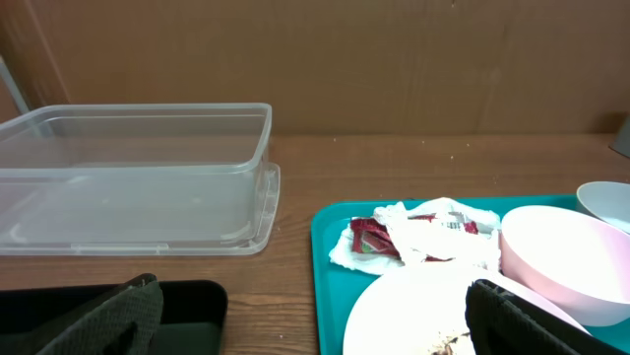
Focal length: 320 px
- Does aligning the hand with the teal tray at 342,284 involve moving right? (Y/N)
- Y
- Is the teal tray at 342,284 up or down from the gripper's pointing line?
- Go down.
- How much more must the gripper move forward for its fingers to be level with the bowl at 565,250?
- 18.6 centimetres ahead.
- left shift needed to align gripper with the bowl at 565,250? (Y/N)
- N
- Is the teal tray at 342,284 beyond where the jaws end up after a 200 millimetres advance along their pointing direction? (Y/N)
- N
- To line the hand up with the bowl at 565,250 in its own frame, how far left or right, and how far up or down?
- Move the gripper 25.4 centimetres to the right and 13.5 centimetres down.
